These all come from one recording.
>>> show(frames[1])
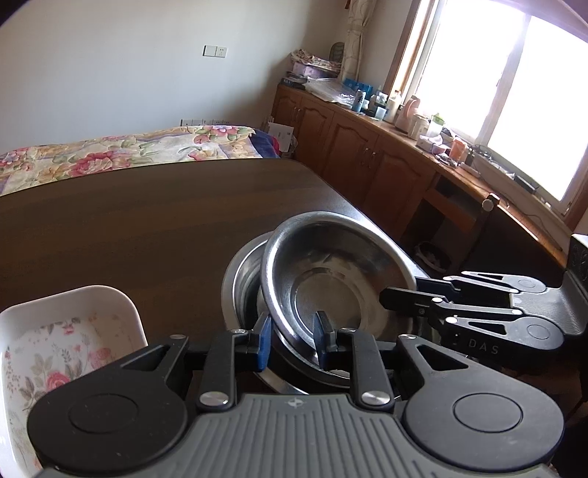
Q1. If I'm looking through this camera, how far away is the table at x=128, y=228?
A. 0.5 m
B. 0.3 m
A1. B

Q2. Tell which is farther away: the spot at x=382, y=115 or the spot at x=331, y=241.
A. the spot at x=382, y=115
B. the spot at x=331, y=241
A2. A

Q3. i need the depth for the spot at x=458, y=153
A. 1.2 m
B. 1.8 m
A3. A

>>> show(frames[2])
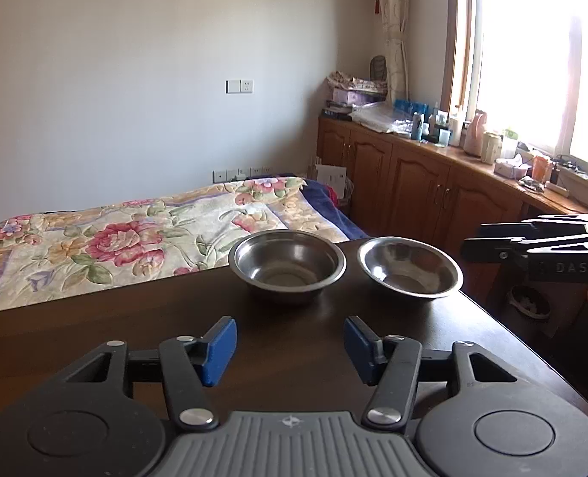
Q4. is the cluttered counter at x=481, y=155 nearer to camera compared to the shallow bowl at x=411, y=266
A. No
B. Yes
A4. A

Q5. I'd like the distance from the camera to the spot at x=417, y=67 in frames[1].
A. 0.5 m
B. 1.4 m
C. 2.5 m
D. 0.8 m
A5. B

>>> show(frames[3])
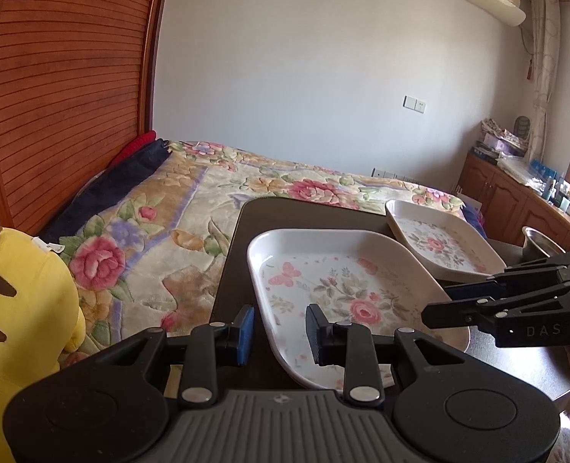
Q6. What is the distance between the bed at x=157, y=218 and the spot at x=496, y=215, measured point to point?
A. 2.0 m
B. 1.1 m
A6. A

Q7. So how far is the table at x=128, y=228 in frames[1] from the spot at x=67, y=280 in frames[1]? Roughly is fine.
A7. 0.1 m

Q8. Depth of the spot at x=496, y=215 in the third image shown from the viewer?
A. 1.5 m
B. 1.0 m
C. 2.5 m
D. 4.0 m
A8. A

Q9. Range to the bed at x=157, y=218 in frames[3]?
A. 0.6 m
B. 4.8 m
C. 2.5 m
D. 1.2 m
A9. A

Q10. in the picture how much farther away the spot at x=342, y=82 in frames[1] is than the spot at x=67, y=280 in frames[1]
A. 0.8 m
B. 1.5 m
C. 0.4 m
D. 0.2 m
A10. B

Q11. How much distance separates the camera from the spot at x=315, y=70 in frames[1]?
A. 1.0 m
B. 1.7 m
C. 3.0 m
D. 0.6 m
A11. B

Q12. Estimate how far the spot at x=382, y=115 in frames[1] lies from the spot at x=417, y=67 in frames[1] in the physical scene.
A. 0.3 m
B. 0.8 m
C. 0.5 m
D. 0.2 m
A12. C

